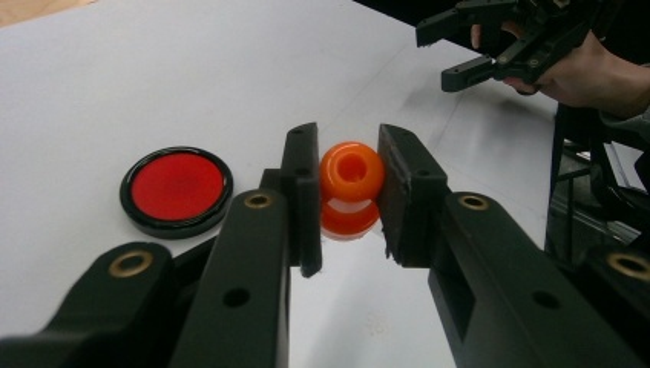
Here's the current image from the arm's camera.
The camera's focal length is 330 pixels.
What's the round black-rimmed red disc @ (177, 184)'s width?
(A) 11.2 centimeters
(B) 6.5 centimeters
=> (B)
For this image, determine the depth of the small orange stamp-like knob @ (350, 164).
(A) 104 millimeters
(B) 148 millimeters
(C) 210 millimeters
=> (A)
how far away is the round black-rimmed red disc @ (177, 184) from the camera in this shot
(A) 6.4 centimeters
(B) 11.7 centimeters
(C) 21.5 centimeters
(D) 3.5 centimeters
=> (C)
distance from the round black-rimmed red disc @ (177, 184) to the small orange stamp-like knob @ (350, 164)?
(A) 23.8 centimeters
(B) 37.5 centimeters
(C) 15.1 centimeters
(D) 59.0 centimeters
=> (C)
